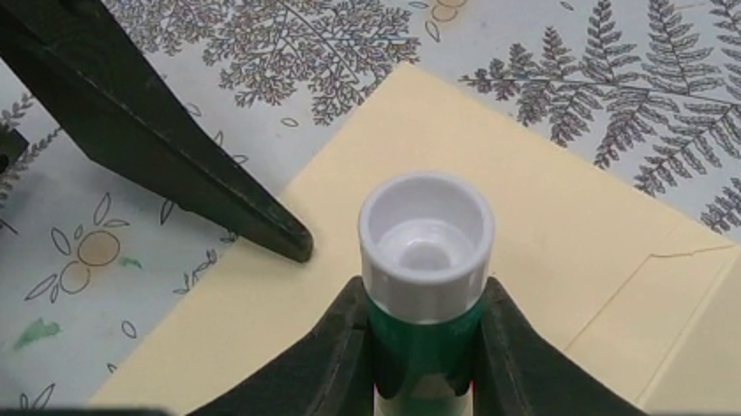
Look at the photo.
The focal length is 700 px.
gripper opening for the small white cap seen at [426, 224] = 18 mm
camera proximity the small white cap seen at [426, 224] vs the envelope seen at [688, 321] = the small white cap
